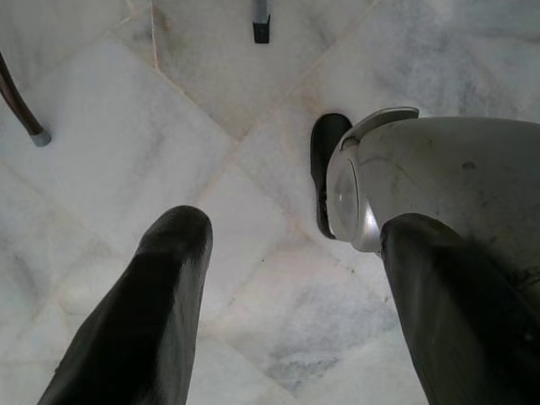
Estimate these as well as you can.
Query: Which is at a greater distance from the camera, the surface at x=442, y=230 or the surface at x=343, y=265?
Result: The surface at x=343, y=265.
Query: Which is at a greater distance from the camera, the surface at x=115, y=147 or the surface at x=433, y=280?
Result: The surface at x=115, y=147.
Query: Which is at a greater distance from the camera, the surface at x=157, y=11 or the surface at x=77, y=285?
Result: The surface at x=77, y=285.
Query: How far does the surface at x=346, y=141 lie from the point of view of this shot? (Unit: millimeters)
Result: 369 millimetres.
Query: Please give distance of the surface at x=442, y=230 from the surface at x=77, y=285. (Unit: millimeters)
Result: 692 millimetres.
